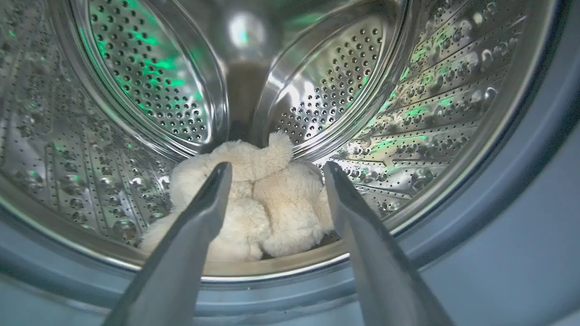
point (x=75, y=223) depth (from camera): 15.6 centimeters.
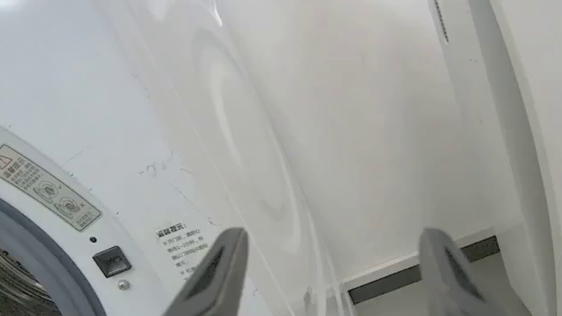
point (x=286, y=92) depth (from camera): 82.1 centimeters.
